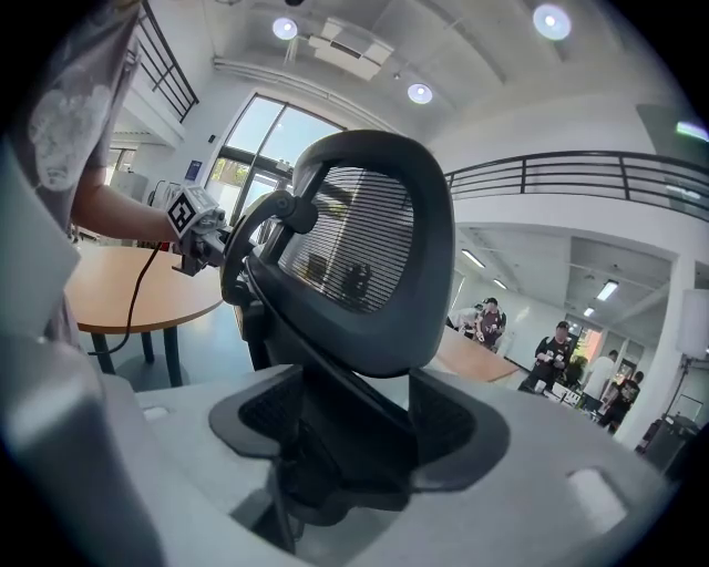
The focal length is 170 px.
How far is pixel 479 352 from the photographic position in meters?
1.244

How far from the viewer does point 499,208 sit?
186.2 centimetres

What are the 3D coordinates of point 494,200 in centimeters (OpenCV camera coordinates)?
(206.7, -126.8, 192.4)

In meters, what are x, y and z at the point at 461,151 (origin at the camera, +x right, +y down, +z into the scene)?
(2.338, -3.013, 2.768)

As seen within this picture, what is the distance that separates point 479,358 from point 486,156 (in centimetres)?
358.3

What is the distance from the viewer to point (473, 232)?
3051 mm

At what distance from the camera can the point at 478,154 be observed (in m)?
2.393

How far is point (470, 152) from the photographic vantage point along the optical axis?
100.66 inches

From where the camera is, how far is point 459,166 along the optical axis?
2851 millimetres

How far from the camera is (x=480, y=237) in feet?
10.305

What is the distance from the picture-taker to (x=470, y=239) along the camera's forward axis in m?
3.101

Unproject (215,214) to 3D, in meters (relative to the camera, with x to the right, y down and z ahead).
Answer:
(-0.282, -0.141, 0.257)

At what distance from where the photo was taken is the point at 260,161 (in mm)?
3083
